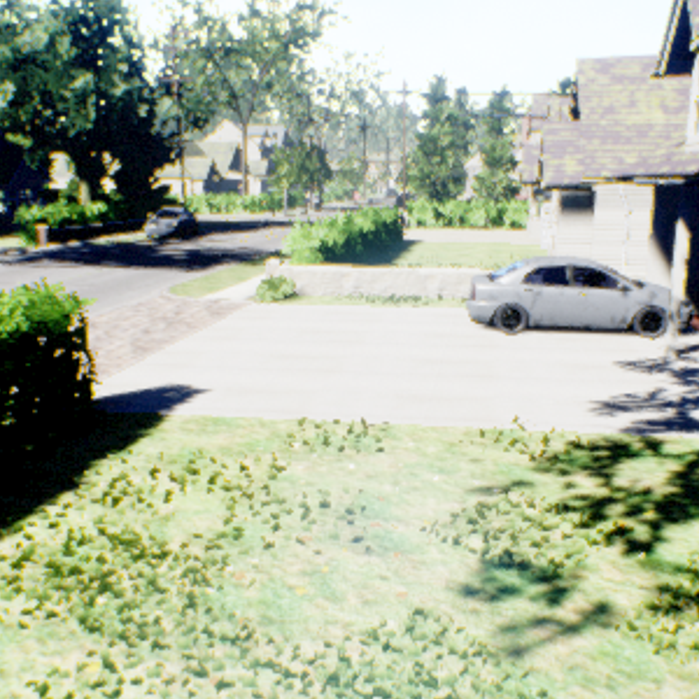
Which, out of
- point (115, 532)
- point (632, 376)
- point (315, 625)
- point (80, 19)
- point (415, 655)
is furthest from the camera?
point (80, 19)

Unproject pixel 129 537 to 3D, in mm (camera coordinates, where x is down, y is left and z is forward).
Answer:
(1813, 2083, 7162)

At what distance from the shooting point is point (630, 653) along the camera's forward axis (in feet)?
17.2

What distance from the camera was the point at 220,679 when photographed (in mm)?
5008

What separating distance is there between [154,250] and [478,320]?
78.5ft

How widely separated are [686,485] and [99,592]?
247 inches

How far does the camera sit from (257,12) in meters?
70.7

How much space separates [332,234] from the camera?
2350cm

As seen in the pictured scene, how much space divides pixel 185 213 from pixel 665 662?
4308 cm

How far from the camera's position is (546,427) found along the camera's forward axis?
10.2 meters

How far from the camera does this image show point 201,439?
10.1 meters

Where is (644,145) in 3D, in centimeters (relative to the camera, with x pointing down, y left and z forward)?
(-693, -1018, 2550)

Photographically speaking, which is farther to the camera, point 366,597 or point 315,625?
point 366,597

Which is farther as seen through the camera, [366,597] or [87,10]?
[87,10]

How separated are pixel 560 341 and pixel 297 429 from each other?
778 centimetres

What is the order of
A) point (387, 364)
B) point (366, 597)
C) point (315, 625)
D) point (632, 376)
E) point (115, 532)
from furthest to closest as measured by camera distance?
point (387, 364), point (632, 376), point (115, 532), point (366, 597), point (315, 625)

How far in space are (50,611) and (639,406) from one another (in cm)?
865

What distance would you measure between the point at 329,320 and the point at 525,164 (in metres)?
31.2

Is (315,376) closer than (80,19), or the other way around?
(315,376)

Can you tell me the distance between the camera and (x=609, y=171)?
81.7ft

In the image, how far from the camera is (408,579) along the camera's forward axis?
6367 millimetres

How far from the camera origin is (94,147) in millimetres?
45968

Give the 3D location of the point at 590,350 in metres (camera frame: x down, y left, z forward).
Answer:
(0.06, -4.93, 14.90)
